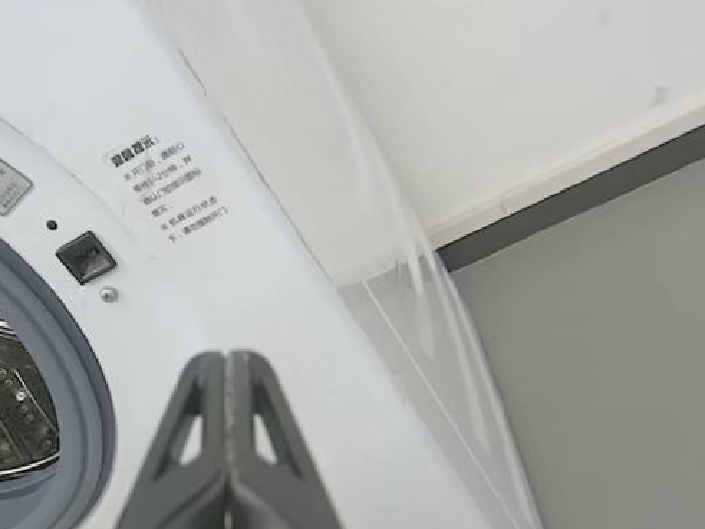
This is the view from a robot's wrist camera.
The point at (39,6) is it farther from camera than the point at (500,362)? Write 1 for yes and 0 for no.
0

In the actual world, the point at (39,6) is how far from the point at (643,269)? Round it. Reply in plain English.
About 76 centimetres apart.

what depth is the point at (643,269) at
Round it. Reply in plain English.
Close to 87 centimetres.

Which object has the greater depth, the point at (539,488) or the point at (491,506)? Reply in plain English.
The point at (539,488) sits farther back.

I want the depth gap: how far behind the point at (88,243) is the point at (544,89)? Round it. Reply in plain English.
Just about 59 centimetres.

